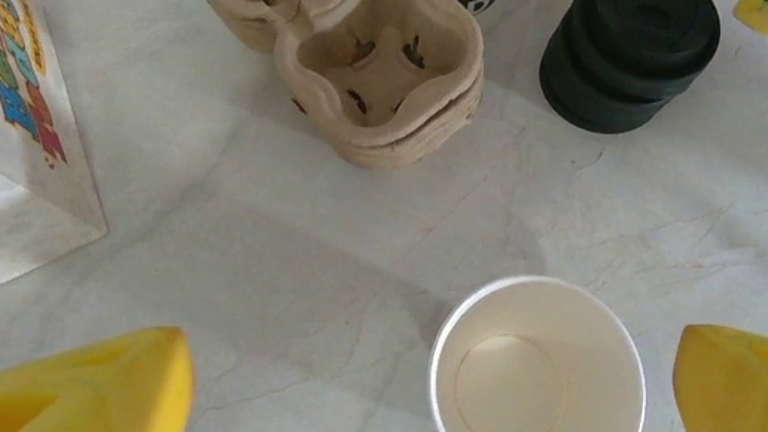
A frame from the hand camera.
Does the claw lie to the right of the white paper bag at (x=30, y=209) here?
Yes

Does moving the gripper forward 30cm result in the fingertips stopping short of the white paper bag at (x=30, y=209)?
No

